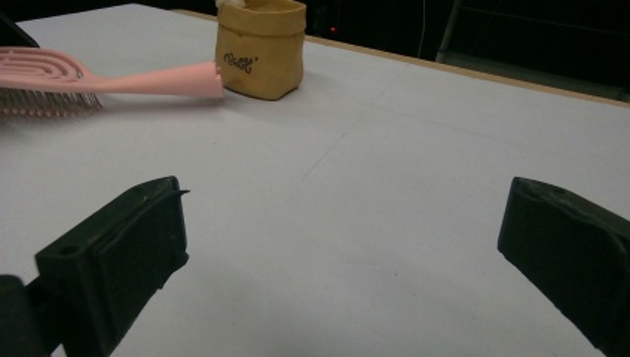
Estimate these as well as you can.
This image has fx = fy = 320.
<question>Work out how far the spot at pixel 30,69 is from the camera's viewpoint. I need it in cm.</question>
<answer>around 24.3cm</answer>
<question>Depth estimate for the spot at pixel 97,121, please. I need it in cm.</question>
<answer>around 25.0cm</answer>
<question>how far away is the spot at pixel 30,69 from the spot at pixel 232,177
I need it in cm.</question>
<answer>around 18.5cm</answer>
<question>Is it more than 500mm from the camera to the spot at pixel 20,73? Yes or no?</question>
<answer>no</answer>
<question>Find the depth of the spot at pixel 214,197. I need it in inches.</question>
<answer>around 7.6in</answer>
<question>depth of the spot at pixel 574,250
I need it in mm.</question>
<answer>around 69mm</answer>
